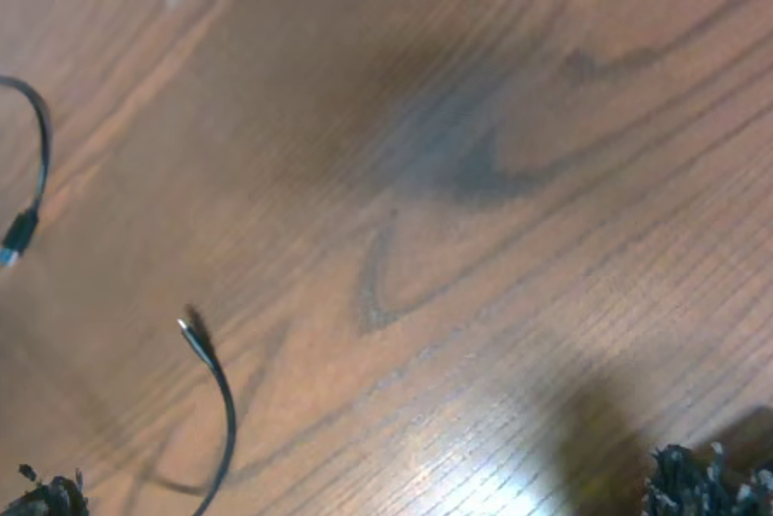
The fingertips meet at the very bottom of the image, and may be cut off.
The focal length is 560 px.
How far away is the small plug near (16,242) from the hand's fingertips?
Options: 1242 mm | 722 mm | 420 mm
420 mm
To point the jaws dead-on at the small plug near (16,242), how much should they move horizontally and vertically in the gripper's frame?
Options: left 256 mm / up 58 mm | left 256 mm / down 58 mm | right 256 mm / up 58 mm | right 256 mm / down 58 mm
left 256 mm / down 58 mm
